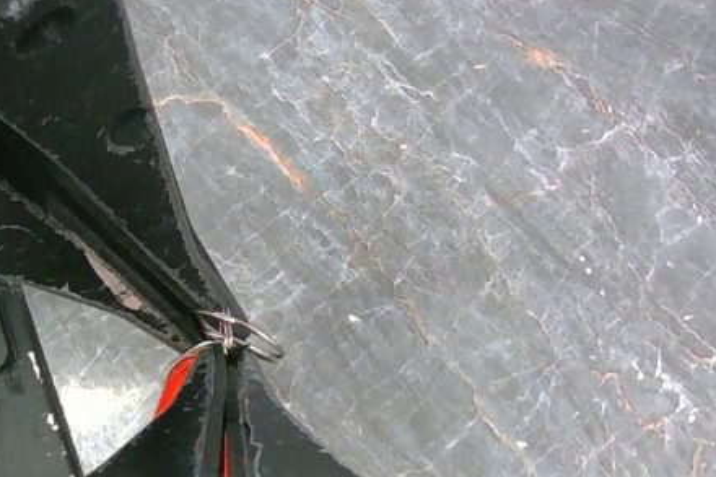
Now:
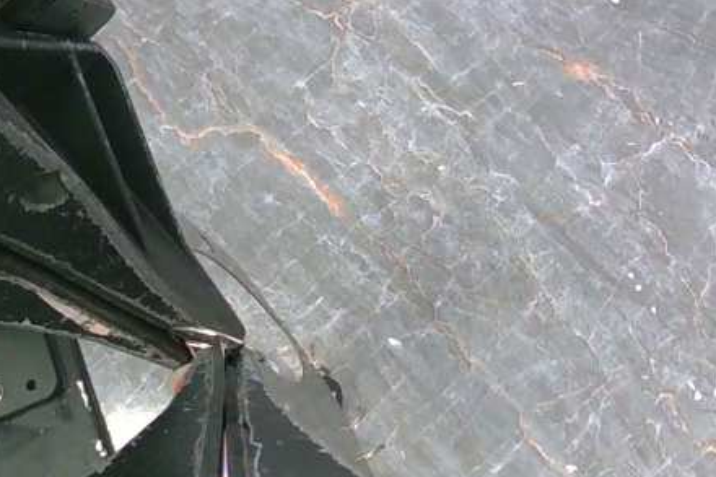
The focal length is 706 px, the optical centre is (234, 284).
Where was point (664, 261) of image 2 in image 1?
[613, 246]
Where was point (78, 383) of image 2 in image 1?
[30, 354]
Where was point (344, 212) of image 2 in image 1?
[306, 187]
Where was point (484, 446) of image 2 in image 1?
[439, 423]
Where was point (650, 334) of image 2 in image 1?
[598, 316]
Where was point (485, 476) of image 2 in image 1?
[440, 451]
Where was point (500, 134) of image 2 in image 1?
[461, 116]
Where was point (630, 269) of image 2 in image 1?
[581, 253]
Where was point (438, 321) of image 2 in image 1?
[397, 299]
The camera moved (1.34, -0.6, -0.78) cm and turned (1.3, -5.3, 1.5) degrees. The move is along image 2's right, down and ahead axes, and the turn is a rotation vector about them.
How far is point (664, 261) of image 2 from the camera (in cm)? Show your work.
Match in image 1: (613, 246)
Lens distortion: small
Without the rotation = (613, 246) rotated by (-1.3, 5.3, -1.5) degrees = (700, 249)
Parallax in x = 700 - 664 = 36 px
Pixels from centre = 700 - 234 = 466 px
Depth = (focal length * move right - pixels from centre * move ahead) / parallax = (706 * 1.34 - 466 * (-0.78)) / 36 = (946.04 - (-363.48)) / 36 = 1309.52 / 36 = 36.4 cm
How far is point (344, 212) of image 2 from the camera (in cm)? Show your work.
Match in image 1: (306, 187)
Lens distortion: small
Without the rotation = (306, 187) rotated by (-1.3, 5.3, -1.5) degrees = (370, 199)
Parallax in x = 370 - 344 = 26 px
Pixels from centre = 370 - 234 = 136 px
Depth = (focal length * move right - pixels from centre * move ahead) / parallax = (706 * 1.34 - 136 * (-0.78)) / 26 = (946.04 - (-106.08)) / 26 = 1052.12 / 26 = 40.5 cm
